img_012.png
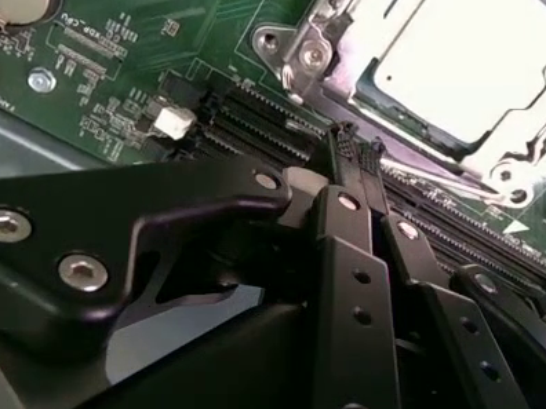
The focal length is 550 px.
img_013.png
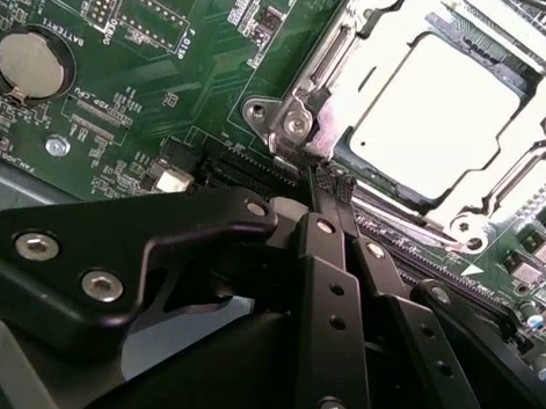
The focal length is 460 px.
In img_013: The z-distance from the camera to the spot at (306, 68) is 5.4 inches.
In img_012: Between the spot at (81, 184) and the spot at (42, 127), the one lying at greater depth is the spot at (42, 127).
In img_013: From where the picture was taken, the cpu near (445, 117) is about 5.5 inches away.
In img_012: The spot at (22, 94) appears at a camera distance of 6.7 inches.
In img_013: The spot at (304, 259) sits 4.0 inches from the camera.
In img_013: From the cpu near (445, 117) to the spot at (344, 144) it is 1.3 inches.
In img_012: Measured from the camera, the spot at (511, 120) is 6.1 inches away.
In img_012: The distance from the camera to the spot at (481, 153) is 6.3 inches.
